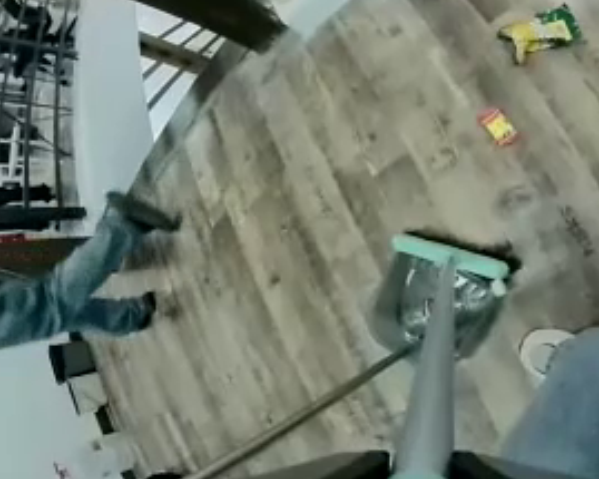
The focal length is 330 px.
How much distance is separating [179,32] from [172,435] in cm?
374.1

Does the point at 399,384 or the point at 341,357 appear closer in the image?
the point at 399,384

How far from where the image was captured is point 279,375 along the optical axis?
1.075 m

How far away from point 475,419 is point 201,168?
124.1 centimetres

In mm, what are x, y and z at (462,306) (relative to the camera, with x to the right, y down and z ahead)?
(346, 142, 662)

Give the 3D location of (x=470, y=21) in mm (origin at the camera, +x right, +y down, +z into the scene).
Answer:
(349, -523, 659)

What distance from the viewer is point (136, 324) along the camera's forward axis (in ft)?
5.258

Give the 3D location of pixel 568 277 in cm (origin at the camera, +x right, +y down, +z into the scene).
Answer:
(51.4, 6.0, 51.2)

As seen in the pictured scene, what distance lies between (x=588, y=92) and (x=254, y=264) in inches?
39.93

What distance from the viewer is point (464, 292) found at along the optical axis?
65.8 cm

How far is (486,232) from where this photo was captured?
634 millimetres

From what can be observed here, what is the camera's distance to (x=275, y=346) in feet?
3.547

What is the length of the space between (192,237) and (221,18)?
0.769 m

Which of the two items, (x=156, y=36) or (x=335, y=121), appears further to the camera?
(x=156, y=36)

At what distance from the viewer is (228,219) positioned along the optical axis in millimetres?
1223

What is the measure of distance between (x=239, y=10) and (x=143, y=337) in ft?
5.090

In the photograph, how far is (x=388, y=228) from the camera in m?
0.797

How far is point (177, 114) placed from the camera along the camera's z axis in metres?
1.492

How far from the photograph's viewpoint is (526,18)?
1.875 feet

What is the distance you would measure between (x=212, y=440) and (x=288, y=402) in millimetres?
622

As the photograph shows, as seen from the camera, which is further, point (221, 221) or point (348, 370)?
point (221, 221)

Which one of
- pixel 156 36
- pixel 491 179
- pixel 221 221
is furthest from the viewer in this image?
pixel 156 36

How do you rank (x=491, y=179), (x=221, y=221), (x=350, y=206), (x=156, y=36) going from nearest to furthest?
(x=491, y=179)
(x=350, y=206)
(x=221, y=221)
(x=156, y=36)
